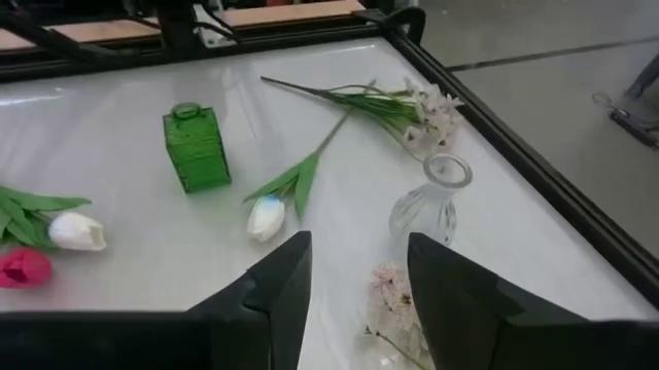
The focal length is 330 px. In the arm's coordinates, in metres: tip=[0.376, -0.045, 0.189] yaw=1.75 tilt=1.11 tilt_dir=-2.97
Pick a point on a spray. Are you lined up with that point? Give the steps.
Spray: at (396, 298)
Spot straight below the gripper: below the picture
Error right in the picture ≈ 0.045 m
Error up in the picture ≈ 0.060 m
Picture right, in the arm's axes = (cos(yaw), sin(yaw)) = (cos(1.75), sin(1.75)) = (-0.178, 0.984)
Picture up, in the arm's axes = (-sin(yaw), cos(yaw)) = (-0.984, -0.178)
Move = error right * picture right + error up * picture up = 0.045 * (-0.178, 0.984) + 0.060 * (-0.984, -0.178) = (-0.067, 0.034) m
New position = tip + move = (0.376, -0.045) + (-0.067, 0.034) = (0.309, -0.011) m
Distance to move = sqrt((-0.067)^2 + 0.034^2) = 0.075 m
Lined up (within 0.02 m)? 0.075 >= 0.02, so no
